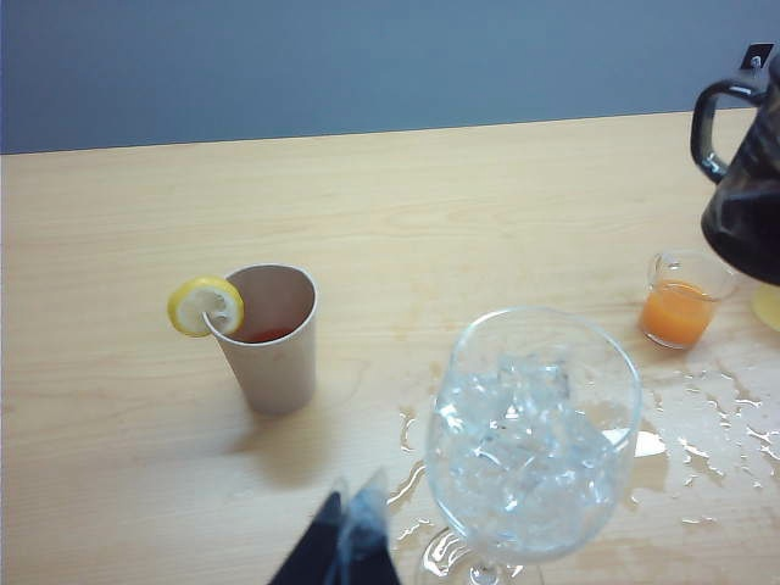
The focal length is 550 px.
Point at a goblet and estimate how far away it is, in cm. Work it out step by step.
Location: (533, 445)
Opposite edges: (431, 418), (633, 458)
Span in pixels = √((633 − 431)² + (458 − 418)²) = 206 px
True span ≈ 14.2 cm
Depth = focal length × true span ÷ span in pixels = 550 × 14.2 ÷ 206 = 37.9 cm
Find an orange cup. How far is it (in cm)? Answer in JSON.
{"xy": [681, 299], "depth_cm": 44.0}
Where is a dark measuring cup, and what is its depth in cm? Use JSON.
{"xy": [744, 160], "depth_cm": 18.3}
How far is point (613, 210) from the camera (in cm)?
59.7
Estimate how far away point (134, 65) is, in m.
1.291
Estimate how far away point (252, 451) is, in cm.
38.5
